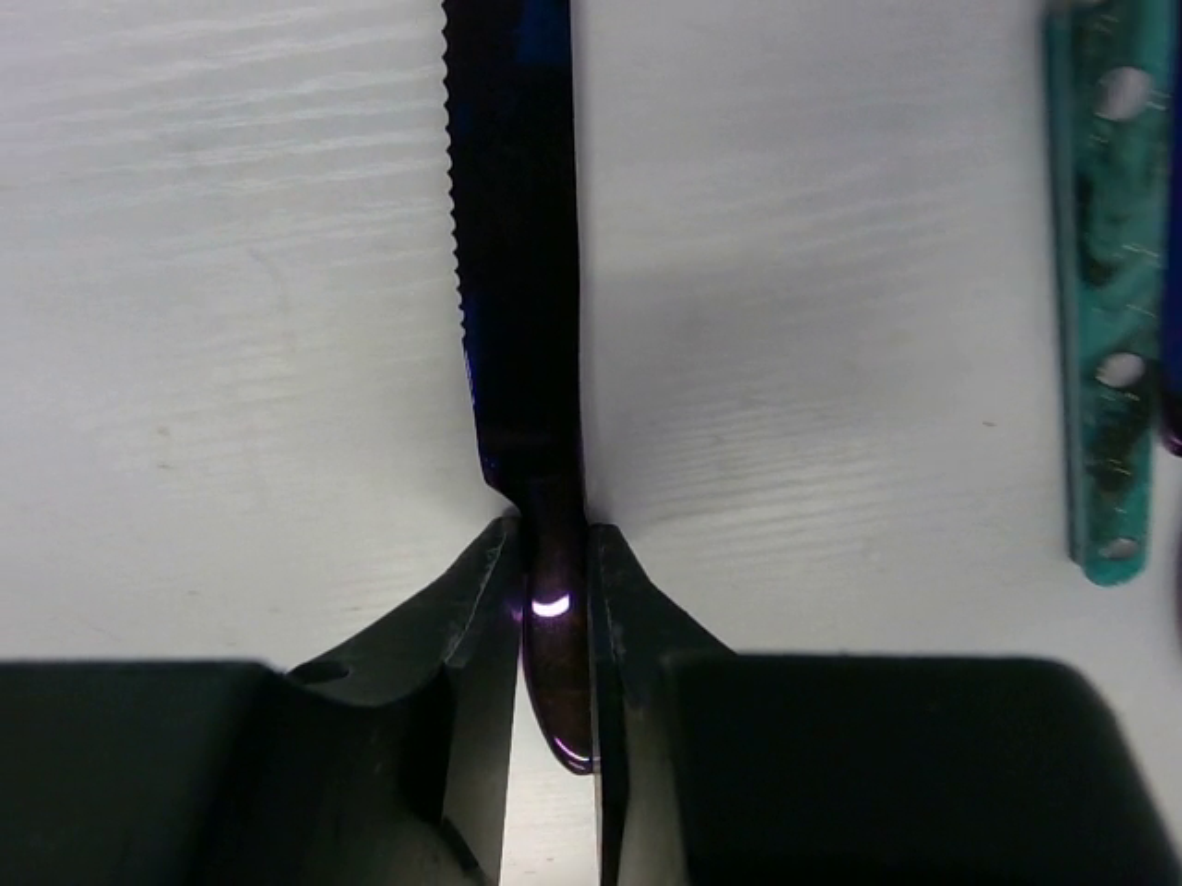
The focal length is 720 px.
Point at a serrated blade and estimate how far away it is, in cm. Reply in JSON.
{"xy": [518, 277], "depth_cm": 11.2}
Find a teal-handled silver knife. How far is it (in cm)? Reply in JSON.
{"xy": [1109, 277], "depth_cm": 11.0}
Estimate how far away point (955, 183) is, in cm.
10.6
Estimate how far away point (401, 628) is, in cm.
8.8
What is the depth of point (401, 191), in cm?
10.5
